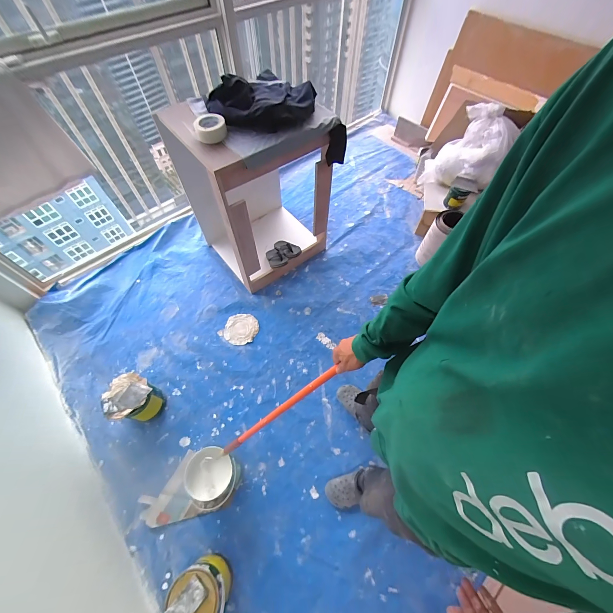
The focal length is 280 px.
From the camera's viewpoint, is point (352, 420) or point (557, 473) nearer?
point (557, 473)

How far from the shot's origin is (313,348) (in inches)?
56.50

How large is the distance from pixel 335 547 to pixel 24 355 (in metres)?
1.646

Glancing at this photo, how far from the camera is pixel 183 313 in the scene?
1596 mm

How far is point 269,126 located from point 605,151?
3.596 feet

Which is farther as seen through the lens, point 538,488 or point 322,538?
point 322,538

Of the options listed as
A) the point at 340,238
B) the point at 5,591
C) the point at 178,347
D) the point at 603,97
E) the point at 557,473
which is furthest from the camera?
the point at 340,238

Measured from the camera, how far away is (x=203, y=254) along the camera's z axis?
1744 mm

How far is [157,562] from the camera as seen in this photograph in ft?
3.399

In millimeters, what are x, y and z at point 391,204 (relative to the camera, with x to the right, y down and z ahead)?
(600, -723, 1989)

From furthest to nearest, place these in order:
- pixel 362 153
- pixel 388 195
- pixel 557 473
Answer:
pixel 362 153 → pixel 388 195 → pixel 557 473

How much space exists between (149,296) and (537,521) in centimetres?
181.5

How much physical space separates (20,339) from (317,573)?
1721 mm

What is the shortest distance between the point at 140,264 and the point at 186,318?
570 mm

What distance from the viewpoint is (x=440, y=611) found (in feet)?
3.171

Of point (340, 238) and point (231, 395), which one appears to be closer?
point (231, 395)

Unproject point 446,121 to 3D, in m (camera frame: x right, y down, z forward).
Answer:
(1.045, -1.388, 2.102)

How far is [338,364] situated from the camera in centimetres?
66.2

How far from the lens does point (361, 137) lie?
94.85 inches

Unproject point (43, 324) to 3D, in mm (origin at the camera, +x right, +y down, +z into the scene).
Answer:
(-1405, 96, 1496)

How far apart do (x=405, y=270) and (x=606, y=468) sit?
163.7cm

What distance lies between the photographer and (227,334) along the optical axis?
1.489 metres

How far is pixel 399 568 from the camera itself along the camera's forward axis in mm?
1039
